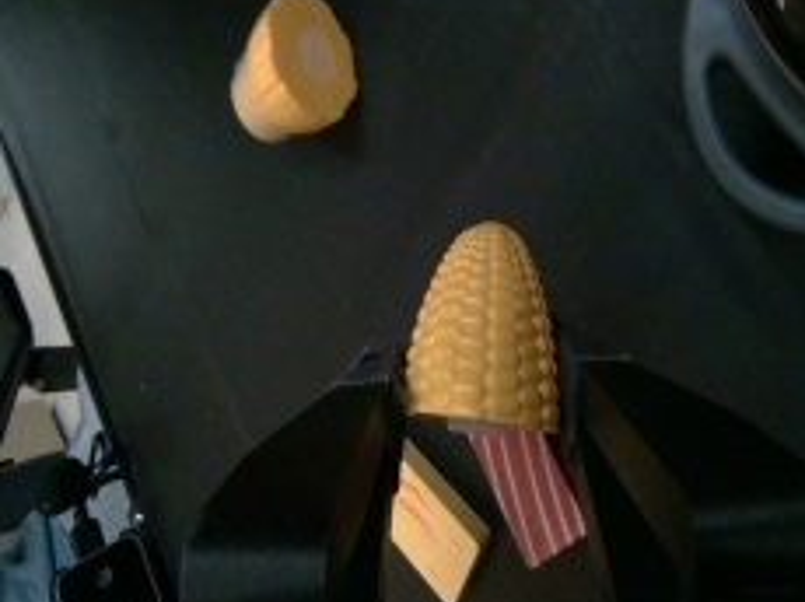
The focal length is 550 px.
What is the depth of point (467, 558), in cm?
19.5
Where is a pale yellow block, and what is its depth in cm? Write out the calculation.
Position in the image: (435, 530)
Opposite edges: (404, 548), (458, 499)
Size in pixels = √((458 - 404)² + (548 - 499)²) = 73 px
True size ≈ 2.7 cm
Distance from the camera = focal length · true size / size in pixels = 550 · 2.7 / 73 = 20.3 cm
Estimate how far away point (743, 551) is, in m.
0.070
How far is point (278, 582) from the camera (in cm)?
7.0
